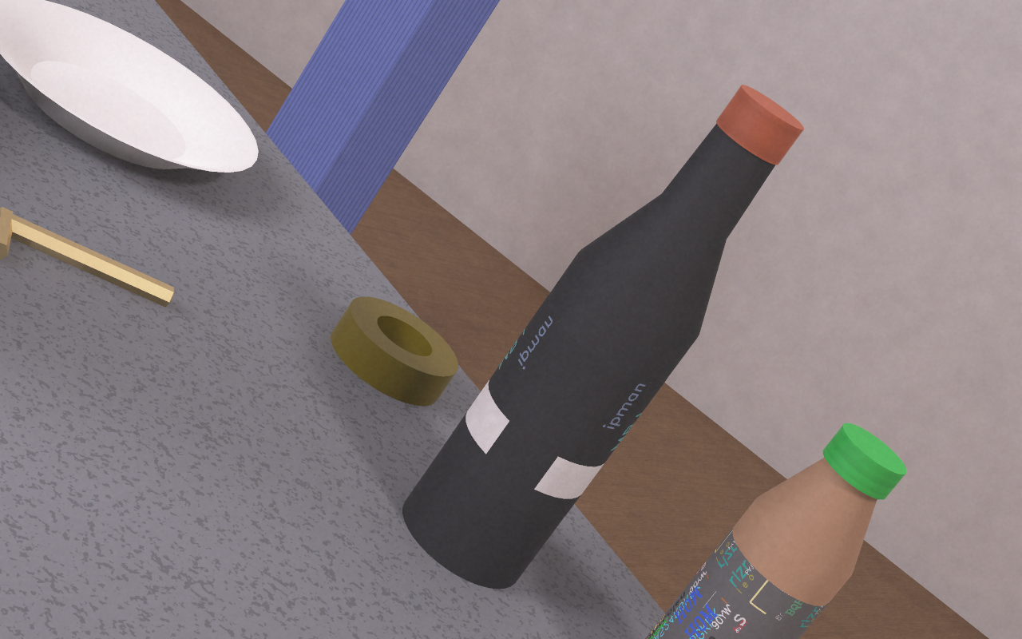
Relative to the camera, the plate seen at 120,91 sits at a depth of 92.0cm.
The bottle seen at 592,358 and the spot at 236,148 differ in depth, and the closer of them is the bottle seen at 592,358.
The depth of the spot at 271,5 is 399.3cm.
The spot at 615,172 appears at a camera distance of 374.9cm.
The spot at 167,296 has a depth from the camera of 74.0cm.
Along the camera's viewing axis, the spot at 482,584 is 69.9cm out.
